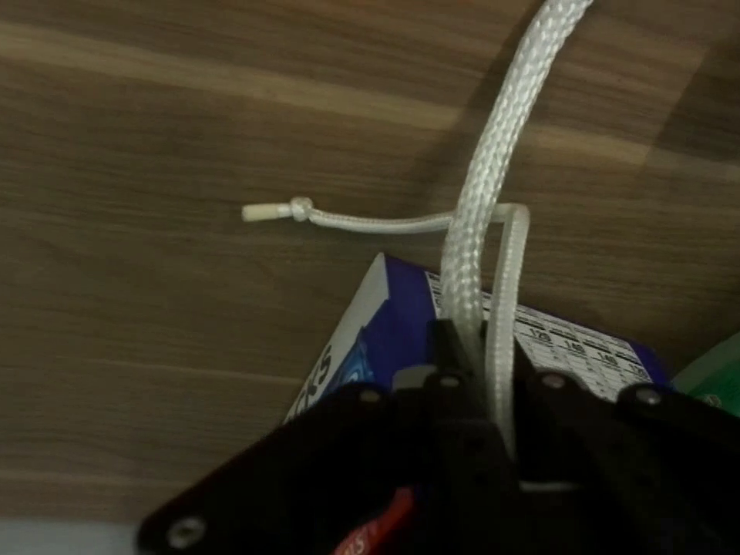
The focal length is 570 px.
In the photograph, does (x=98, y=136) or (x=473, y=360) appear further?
(x=98, y=136)

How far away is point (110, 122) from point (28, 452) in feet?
0.770

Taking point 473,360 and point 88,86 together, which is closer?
point 473,360

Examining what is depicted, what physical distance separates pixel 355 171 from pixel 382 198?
1.8cm

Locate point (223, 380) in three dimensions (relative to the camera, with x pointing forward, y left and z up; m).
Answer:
(0.316, 0.082, -0.058)

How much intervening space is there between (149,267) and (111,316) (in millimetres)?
39

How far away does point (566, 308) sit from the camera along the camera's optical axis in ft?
0.982

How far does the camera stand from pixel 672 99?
0.754 feet

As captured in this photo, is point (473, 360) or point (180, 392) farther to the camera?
point (180, 392)

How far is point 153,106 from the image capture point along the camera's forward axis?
219mm

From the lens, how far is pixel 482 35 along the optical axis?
8.25 inches

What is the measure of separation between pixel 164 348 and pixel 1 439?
132 mm

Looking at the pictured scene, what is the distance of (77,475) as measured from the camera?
361 millimetres

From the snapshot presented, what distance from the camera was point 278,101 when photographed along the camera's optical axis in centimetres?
22.1

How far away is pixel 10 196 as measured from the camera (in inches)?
9.43

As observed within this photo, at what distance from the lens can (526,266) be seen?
0.280 metres

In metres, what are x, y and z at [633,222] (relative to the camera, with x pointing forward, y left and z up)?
(0.267, -0.124, 0.026)
